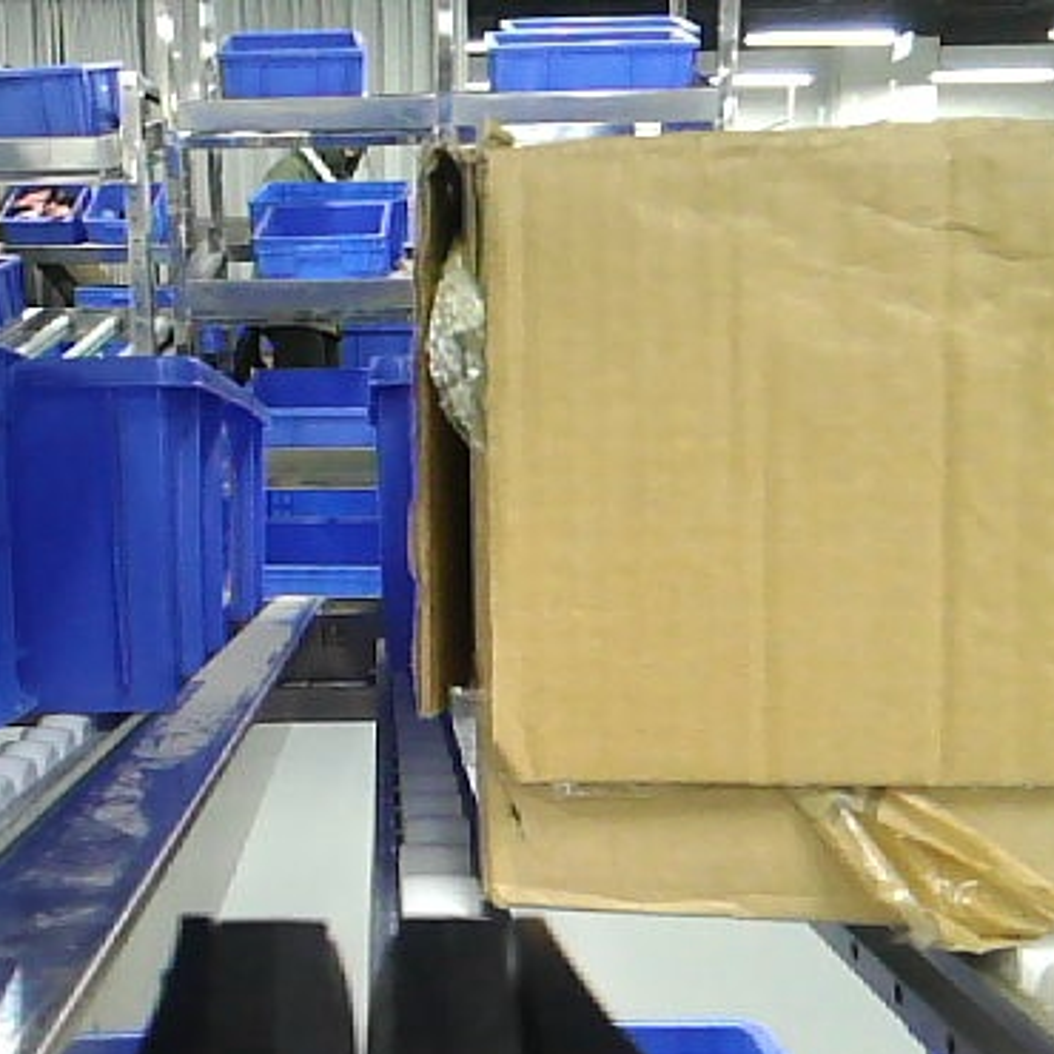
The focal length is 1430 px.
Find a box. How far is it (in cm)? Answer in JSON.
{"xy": [935, 554], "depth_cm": 33.6}
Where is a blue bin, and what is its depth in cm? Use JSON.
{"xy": [138, 448], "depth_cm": 65.5}
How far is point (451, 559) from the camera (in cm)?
38.4
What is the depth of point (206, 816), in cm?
40.4
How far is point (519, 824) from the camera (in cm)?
36.6
